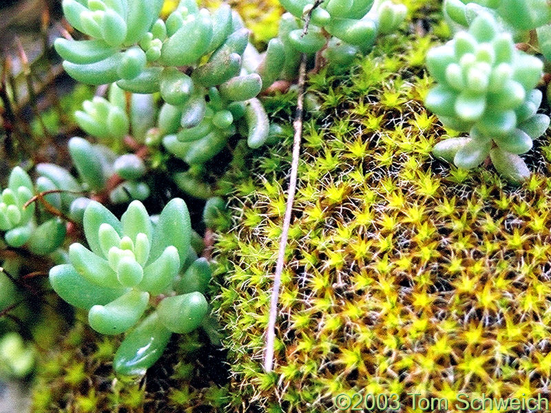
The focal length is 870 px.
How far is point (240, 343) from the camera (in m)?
0.122
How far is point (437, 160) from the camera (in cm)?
12.3
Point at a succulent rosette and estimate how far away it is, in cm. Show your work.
Position in the image: (135, 279)
Edges: (99, 204), (154, 361)
Size in pixels = √((154 − 99)² + (361 − 204)²) = 166 px
Physical size ≈ 2.3 cm
Distance = focal length × physical size ÷ size in pixels = 870 × 2.3 ÷ 166 = 12.1 cm
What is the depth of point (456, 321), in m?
0.112
